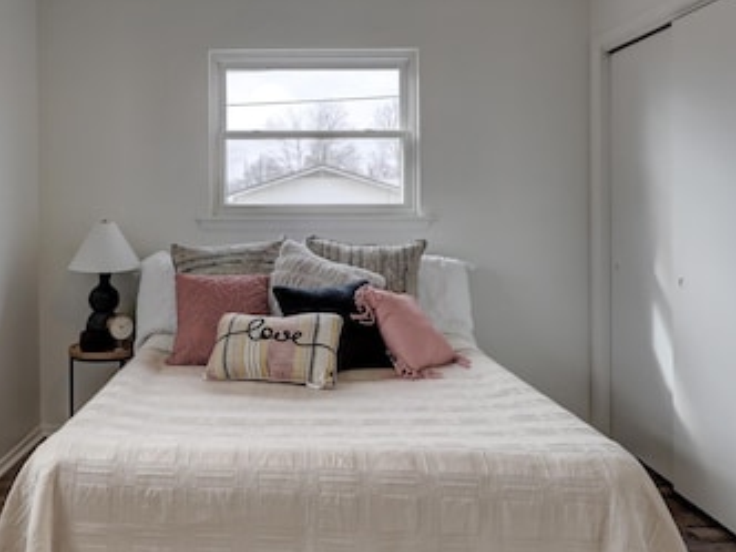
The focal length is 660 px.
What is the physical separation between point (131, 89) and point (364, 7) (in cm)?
128

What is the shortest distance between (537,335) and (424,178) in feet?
3.28

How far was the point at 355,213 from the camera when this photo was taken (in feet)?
11.2

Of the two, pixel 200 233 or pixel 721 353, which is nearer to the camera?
pixel 721 353

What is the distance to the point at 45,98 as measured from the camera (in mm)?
3147

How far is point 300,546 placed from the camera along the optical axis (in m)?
1.59

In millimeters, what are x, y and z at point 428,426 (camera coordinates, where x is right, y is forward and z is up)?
(159, 1991, -426)

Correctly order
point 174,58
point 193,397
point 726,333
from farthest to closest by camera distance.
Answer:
point 174,58 > point 726,333 > point 193,397

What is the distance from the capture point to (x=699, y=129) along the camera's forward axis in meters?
2.77

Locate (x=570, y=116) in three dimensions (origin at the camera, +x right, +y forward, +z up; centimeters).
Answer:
(102, 354, 84)

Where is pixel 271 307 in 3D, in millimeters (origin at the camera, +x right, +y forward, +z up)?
(-423, 2793, -127)

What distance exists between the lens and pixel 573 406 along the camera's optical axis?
3.66 metres

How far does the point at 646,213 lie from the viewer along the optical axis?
10.5 feet

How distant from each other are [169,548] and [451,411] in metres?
0.95

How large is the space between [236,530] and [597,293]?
253 centimetres

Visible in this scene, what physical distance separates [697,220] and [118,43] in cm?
276

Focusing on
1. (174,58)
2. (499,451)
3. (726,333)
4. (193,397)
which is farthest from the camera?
(174,58)

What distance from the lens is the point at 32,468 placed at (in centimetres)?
159

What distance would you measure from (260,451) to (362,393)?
2.29 feet

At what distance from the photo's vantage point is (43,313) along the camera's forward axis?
326 cm

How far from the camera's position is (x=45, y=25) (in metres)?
3.10

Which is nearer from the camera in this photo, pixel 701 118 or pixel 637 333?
pixel 701 118

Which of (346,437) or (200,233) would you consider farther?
(200,233)
